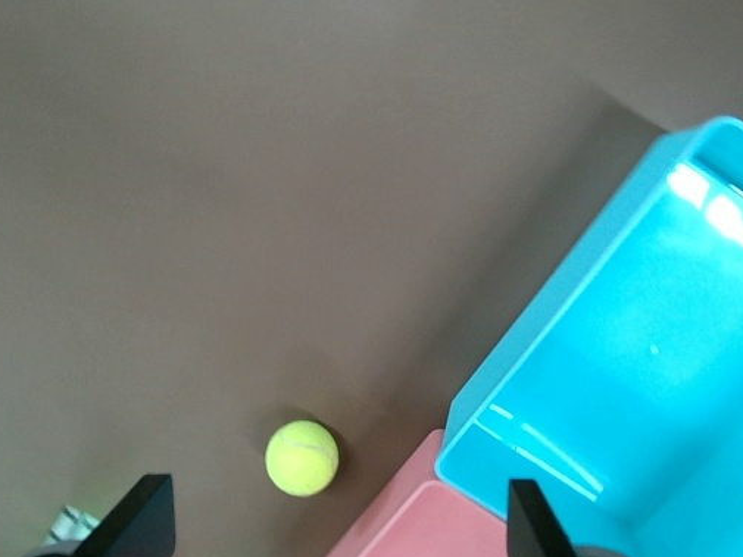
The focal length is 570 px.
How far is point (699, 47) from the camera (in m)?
0.415
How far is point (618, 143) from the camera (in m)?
0.440
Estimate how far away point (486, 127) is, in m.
0.448
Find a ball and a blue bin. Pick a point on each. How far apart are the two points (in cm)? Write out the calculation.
Ball: pixel (302, 456), depth: about 50.4 cm
Blue bin: pixel (602, 369), depth: about 49.6 cm
Offset across the image: about 27.5 cm
Depth offset = 50.4 - 49.6 = 0.8 cm
Distance = sqrt(offset across the image^2 + depth offset^2) = sqrt(27.5^2 + 0.8^2) = 27.5 cm
